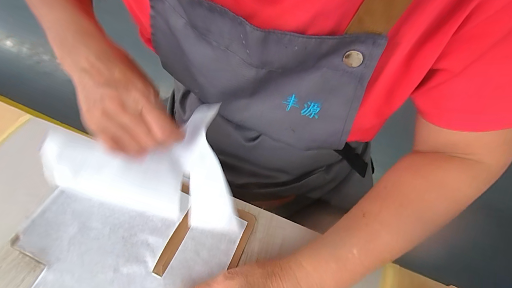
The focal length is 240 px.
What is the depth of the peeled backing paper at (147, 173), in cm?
28.0
